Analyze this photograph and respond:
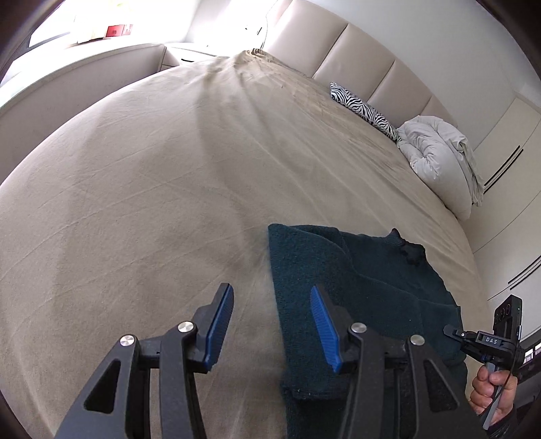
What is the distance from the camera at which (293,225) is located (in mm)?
218

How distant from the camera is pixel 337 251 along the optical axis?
7.90 inches

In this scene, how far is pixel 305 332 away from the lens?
0.143 meters

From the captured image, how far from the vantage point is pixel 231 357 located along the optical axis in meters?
0.116

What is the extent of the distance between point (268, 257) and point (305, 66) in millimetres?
1561

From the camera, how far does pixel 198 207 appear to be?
0.172m

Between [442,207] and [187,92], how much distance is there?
118.4cm

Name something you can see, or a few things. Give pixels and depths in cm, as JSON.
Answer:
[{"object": "sweater", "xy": [354, 287], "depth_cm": 18.9}, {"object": "white duvet", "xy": [439, 159], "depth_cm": 75.4}, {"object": "beige sheet", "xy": [169, 185], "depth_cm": 16.9}, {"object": "zebra cushion", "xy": [365, 110], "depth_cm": 106.7}]

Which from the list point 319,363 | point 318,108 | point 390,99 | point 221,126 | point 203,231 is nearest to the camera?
point 319,363

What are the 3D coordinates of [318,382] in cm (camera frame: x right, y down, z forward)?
(3.5, 10.7, 11.9)

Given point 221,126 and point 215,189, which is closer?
point 215,189

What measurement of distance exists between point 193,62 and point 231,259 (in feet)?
2.095

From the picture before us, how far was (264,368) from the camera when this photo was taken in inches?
4.78

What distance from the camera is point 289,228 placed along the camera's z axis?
0.648ft

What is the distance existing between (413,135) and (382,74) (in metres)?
0.578

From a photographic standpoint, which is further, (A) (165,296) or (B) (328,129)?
(B) (328,129)

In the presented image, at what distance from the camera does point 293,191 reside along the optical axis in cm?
25.4

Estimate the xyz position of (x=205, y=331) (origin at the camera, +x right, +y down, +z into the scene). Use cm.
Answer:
(-2.5, 3.8, 7.2)
